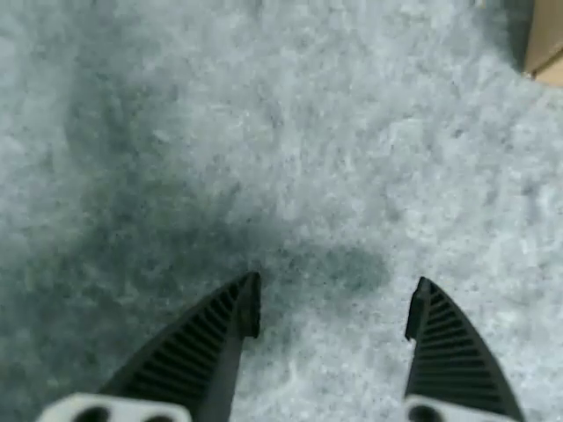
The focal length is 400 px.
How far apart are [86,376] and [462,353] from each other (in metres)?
0.111

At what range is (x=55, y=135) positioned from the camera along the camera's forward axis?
0.136 meters

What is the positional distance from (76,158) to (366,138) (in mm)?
100

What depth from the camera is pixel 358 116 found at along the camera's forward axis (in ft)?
0.465

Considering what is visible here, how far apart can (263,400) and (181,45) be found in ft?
0.408

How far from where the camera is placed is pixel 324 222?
0.445 ft

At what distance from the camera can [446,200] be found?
13.8 centimetres

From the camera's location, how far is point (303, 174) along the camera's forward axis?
13.8 cm

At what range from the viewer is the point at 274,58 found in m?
0.143

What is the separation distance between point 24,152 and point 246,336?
0.097 m

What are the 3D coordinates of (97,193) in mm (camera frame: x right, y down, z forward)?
(-66, -6, 134)

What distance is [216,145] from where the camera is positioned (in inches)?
5.44

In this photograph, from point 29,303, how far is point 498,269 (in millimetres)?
155

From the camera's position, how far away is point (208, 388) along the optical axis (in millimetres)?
84

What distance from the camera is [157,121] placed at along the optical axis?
13.9cm

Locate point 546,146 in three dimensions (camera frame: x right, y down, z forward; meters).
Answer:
(0.091, -0.023, 0.143)

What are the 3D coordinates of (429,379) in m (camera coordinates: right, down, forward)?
(0.029, 0.036, 0.085)

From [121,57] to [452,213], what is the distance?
0.419 ft
